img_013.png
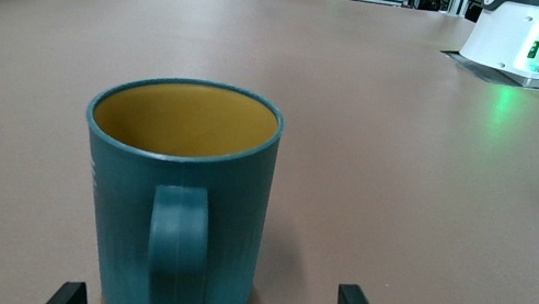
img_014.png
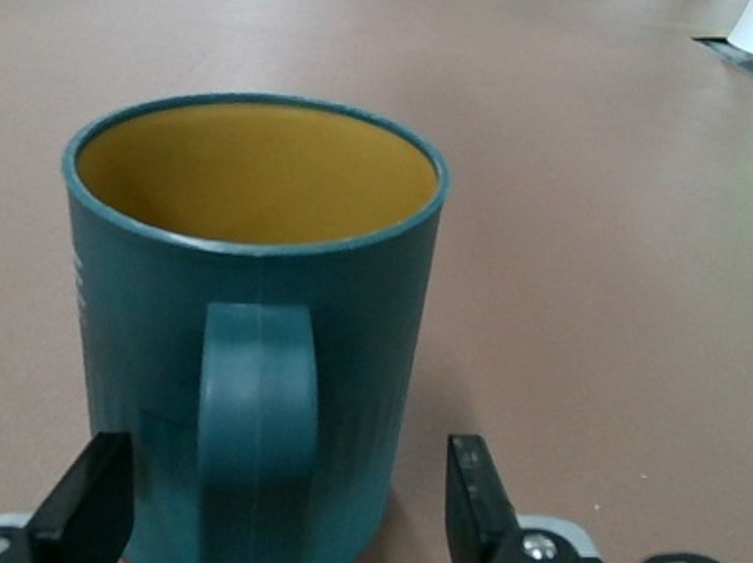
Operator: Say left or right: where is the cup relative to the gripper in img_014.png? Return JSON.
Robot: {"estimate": "left"}
